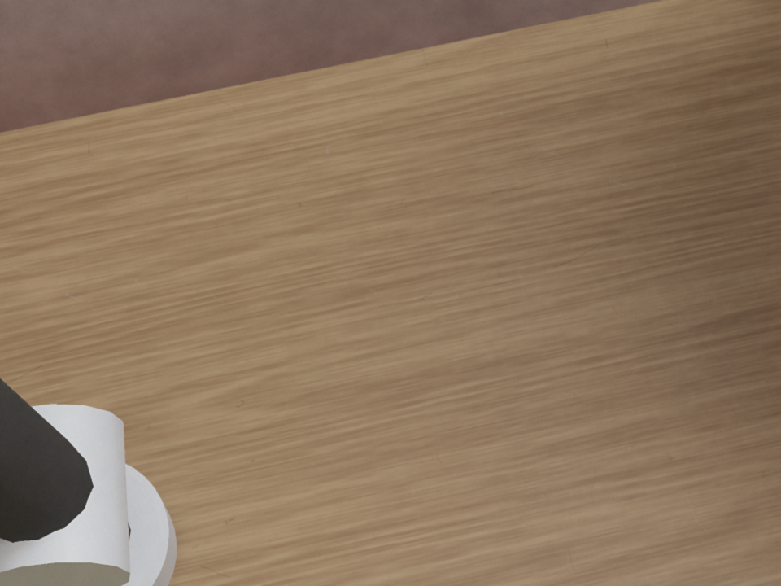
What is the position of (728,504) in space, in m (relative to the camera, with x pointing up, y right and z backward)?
(-0.107, 0.172, -0.729)

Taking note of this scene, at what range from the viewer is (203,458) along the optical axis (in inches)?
29.15

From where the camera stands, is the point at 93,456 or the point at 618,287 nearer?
the point at 93,456

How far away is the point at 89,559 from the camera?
0.601 m

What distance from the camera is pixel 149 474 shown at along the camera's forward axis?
0.737m

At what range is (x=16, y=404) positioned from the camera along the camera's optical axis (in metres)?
0.542

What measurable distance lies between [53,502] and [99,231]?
0.246 meters

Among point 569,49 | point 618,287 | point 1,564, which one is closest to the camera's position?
point 1,564

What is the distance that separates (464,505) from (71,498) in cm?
21.9

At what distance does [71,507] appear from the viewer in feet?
1.963

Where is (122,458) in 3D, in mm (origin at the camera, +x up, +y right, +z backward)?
(-74, -120, -643)

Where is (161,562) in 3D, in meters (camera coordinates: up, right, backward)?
(-0.129, -0.110, -0.685)

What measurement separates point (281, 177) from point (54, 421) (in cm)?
24.0

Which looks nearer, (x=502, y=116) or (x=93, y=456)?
(x=93, y=456)

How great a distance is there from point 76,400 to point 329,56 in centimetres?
36.2

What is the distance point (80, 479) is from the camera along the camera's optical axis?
0.602 m

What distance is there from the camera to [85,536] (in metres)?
0.604

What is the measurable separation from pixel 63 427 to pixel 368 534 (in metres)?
0.178

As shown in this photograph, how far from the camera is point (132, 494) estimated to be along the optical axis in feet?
2.284

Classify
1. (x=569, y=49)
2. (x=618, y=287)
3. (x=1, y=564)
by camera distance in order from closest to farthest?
(x=1, y=564) → (x=618, y=287) → (x=569, y=49)

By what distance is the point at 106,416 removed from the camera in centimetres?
63.8

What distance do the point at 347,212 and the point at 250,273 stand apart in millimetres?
64
